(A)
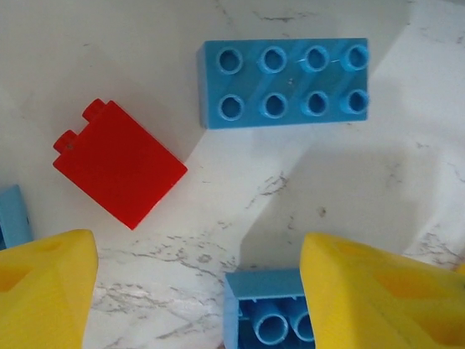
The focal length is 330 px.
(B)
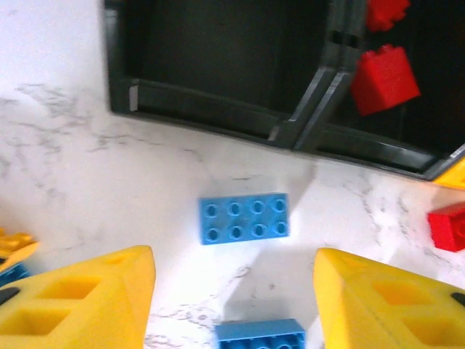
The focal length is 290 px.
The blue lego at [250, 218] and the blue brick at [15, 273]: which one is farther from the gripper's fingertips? blue brick
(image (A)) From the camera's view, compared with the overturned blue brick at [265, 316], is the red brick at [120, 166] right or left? left
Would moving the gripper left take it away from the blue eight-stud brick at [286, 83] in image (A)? yes
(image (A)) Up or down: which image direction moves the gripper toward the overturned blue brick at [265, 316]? down
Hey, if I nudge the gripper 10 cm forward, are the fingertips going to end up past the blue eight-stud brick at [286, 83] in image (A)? yes
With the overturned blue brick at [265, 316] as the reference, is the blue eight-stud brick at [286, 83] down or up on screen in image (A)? up
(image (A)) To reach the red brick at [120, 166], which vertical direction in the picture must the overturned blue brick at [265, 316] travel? up
